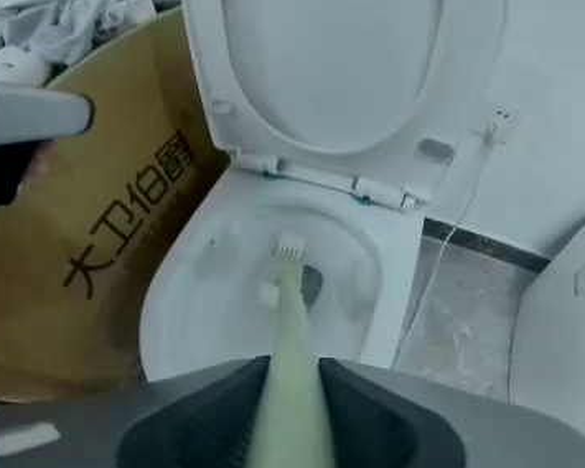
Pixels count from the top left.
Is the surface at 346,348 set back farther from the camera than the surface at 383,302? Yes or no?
yes
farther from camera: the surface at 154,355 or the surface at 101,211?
the surface at 101,211
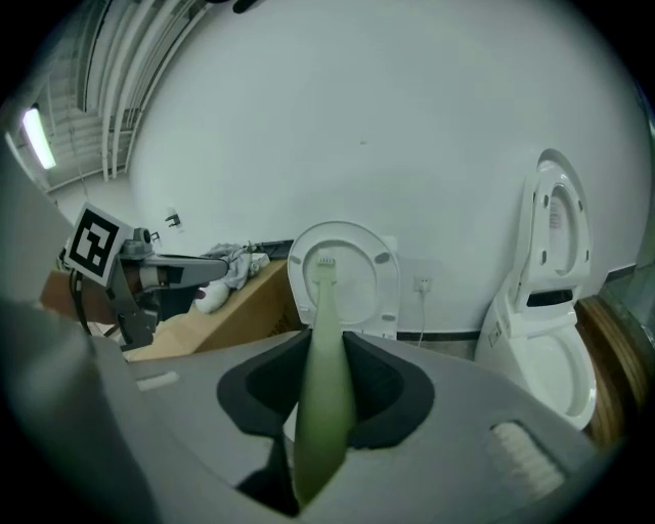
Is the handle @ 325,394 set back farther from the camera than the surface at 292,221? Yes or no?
no
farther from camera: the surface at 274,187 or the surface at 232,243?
the surface at 232,243
